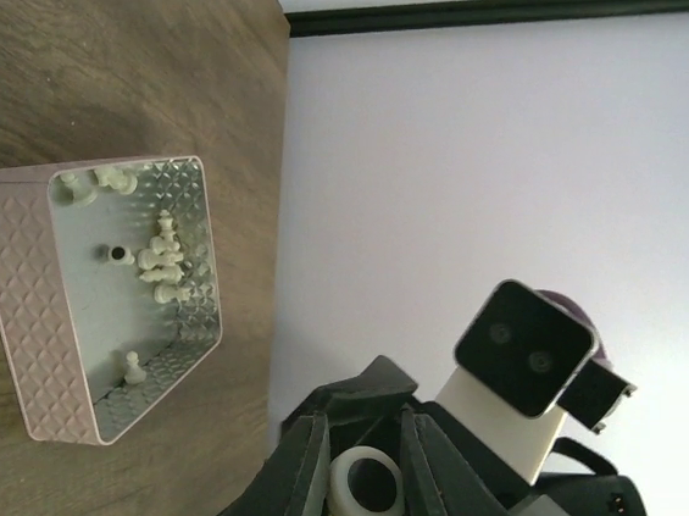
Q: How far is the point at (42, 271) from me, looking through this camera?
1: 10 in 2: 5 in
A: 1
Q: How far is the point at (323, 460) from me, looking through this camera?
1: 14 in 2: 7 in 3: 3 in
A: 3
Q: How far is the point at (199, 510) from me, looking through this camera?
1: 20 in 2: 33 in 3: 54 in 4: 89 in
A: 1
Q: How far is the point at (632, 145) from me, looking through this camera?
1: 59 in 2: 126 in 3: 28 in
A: 3
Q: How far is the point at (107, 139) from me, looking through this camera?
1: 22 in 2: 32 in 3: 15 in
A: 3
